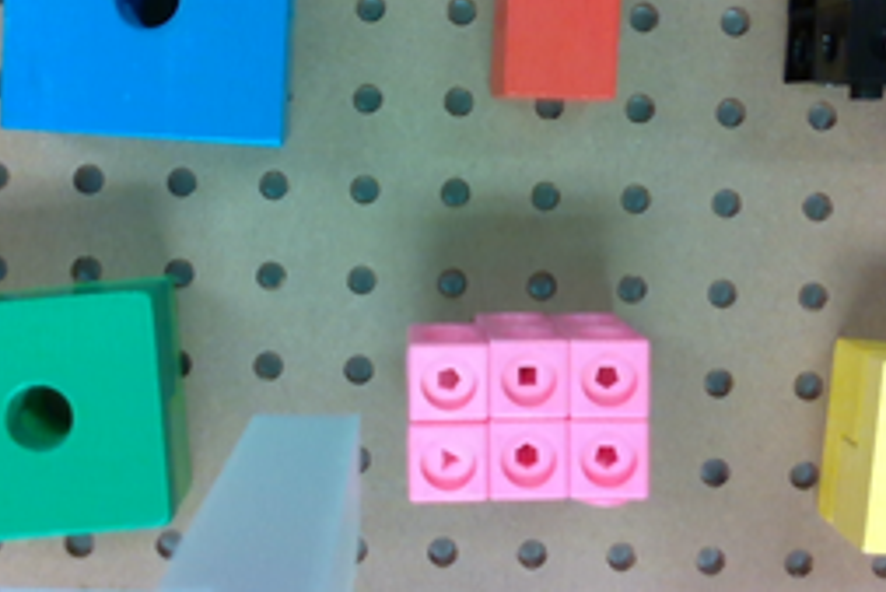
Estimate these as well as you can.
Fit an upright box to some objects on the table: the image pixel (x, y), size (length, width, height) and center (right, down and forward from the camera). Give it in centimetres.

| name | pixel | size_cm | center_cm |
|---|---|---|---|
| pink cube block | [527, 359] | [2.2, 1.9, 4.0] | [1.9, 1.6, 28.6] |
| pink cube block | [611, 366] | [2.2, 1.9, 4.0] | [3.9, 1.6, 28.7] |

